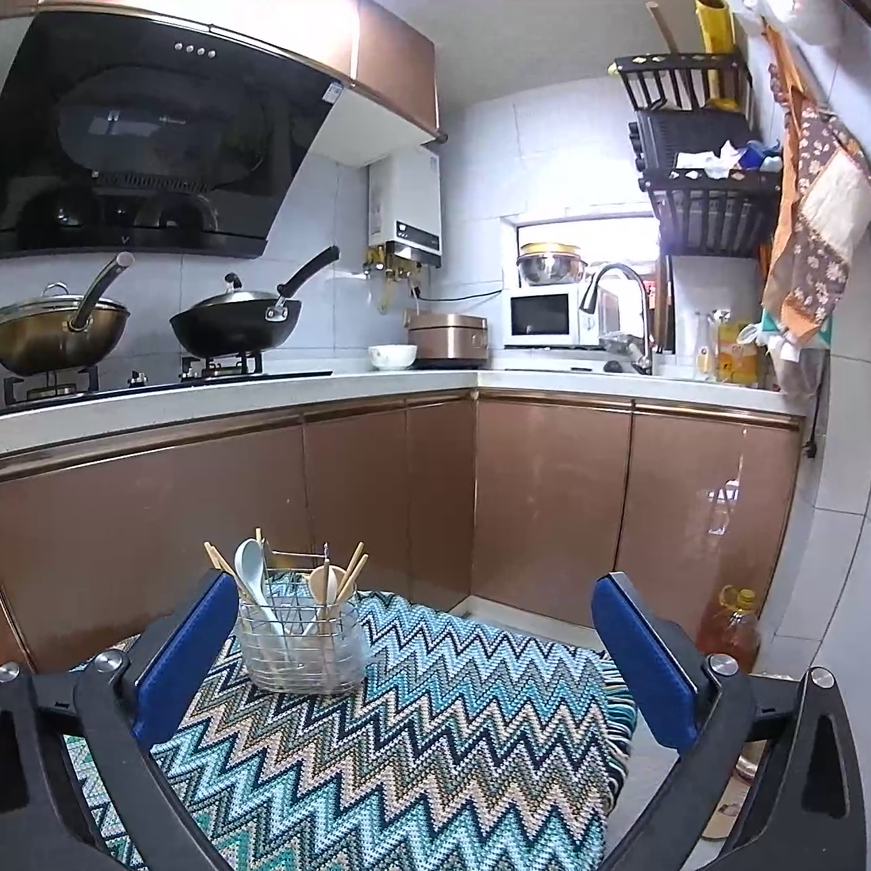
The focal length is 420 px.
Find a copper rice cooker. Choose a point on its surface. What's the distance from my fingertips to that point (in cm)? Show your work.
Where the fingertips would meet: pixel (419, 567), depth ≈ 12.9 cm
Copper rice cooker: pixel (445, 338), depth ≈ 151.2 cm
Ahead = object depth - fingertip depth = 151.2 - 12.9 = 138.3 cm
Right of the fingertips ≈ 11.0 cm
Down from the fingertips ≈ -46.0 cm
Straight-line distance = sqrt(ahead^2 + right^2 + down^2) = sqrt(138.3^2 + 11.0^2 + (-46.0)^2) = 146.2 cm
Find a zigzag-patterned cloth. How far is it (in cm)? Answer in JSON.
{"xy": [482, 747], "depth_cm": 33.4}
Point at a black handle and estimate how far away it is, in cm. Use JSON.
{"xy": [329, 256], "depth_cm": 70.4}
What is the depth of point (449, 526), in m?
1.15
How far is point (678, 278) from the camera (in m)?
1.19
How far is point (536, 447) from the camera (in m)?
1.09
